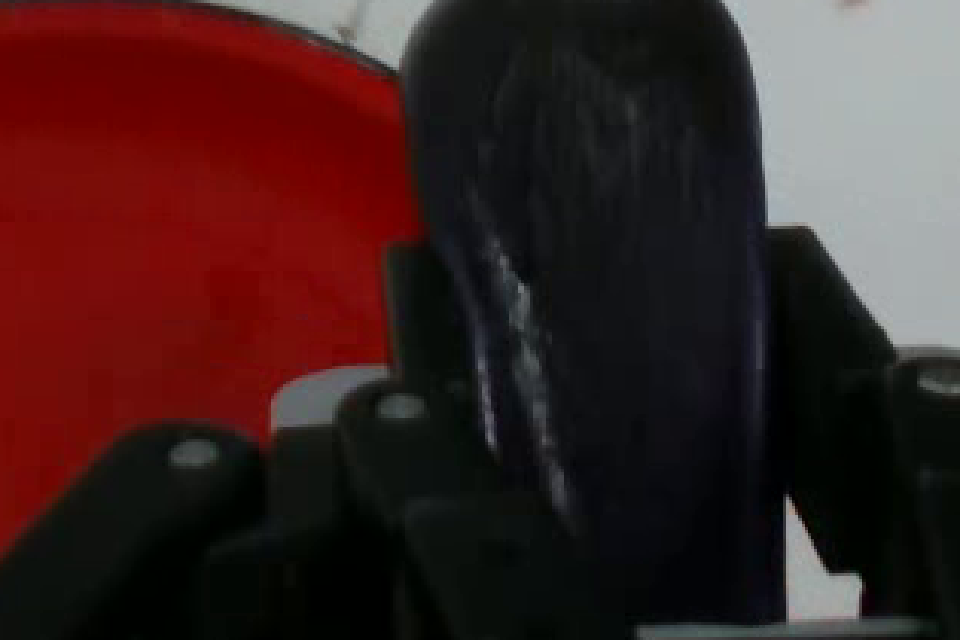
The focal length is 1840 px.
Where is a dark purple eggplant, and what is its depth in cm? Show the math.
Position in the image: (574, 77)
Edges: (457, 295), (763, 270)
Span in pixels = √((763 − 457)² + (295 − 270)²) = 307 px
Physical span ≈ 3.1 cm
Depth = focal length × physical span / span in pixels = 1840 × 3.1 / 307 = 18.6 cm
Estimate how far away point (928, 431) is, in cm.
13.9
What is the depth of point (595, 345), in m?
0.180
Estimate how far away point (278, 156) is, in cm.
34.9
